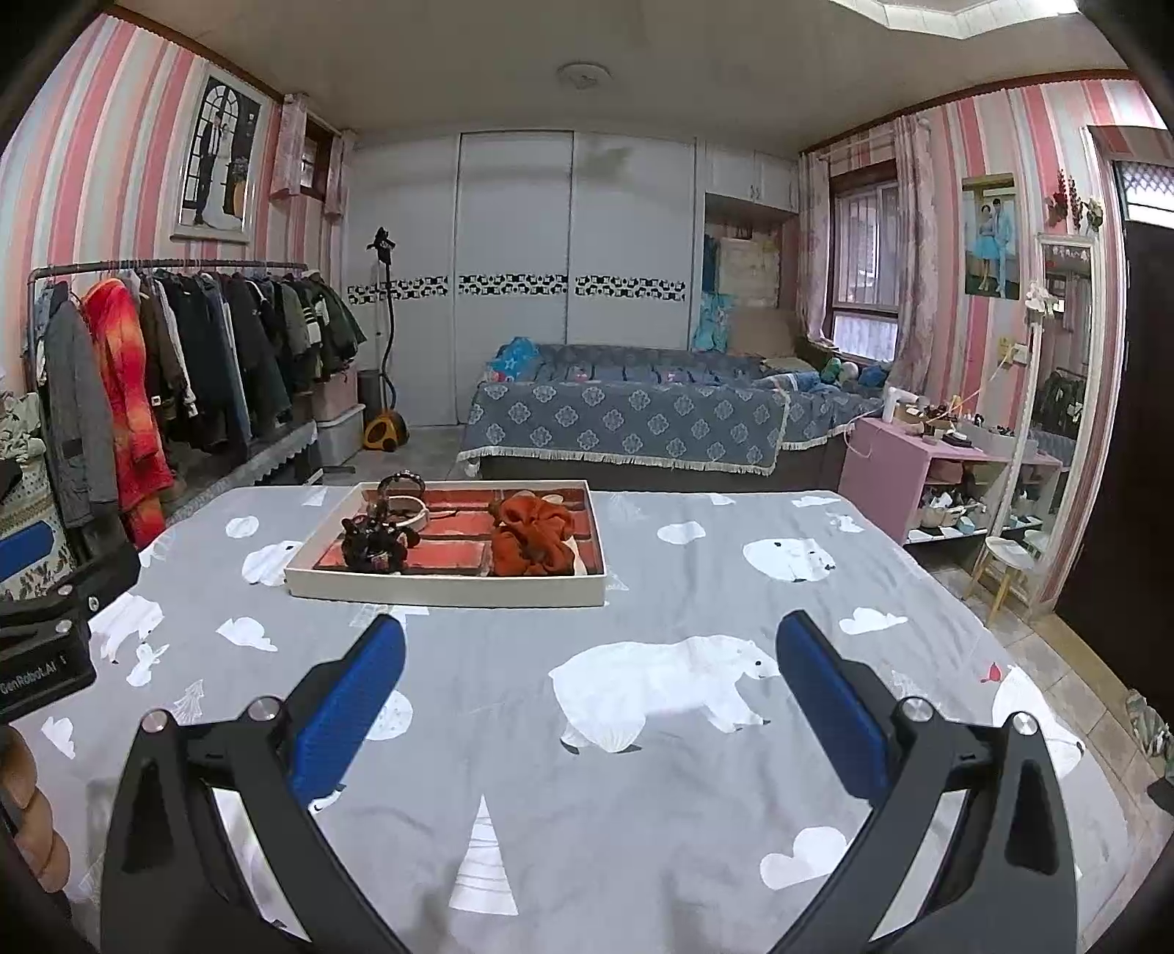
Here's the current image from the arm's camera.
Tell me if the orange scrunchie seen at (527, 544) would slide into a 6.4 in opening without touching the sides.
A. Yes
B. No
A.
